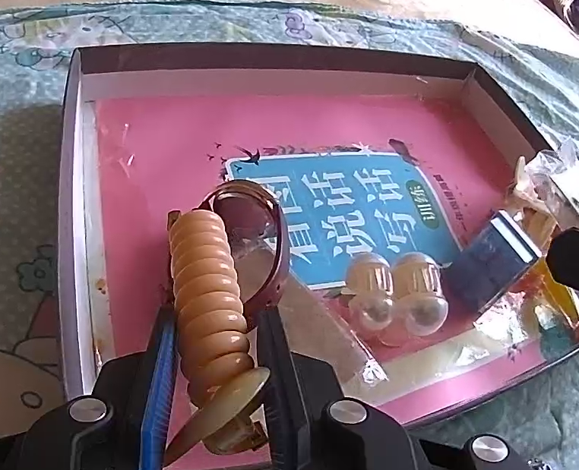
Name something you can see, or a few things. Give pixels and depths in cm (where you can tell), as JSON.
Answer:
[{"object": "dark red bracelet", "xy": [254, 221]}, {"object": "shallow box", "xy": [74, 213]}, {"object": "ribbed beige hair clip", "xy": [209, 304], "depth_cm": 11.3}, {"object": "blue booklet", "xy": [353, 213], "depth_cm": 24.5}]

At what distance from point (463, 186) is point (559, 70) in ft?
1.174

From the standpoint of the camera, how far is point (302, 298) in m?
0.178

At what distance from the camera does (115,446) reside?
0.230ft

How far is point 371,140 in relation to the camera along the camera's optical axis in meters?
0.292

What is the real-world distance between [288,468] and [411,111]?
0.984 feet

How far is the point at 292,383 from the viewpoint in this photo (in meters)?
0.089

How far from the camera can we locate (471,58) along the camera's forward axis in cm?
41.6

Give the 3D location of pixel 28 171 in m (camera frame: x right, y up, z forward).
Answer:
(-0.128, 0.031, 0.205)

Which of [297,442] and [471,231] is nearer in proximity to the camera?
[297,442]

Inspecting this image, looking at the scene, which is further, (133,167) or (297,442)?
(133,167)

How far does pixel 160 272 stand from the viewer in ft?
0.654

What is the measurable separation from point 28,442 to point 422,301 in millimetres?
156

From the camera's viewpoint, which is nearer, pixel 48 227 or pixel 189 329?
pixel 189 329

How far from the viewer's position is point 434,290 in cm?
18.8

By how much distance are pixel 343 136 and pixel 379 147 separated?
2.4 centimetres

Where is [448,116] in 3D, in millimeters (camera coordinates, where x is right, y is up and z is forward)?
(124, 88, 338)

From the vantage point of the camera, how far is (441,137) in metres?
0.316
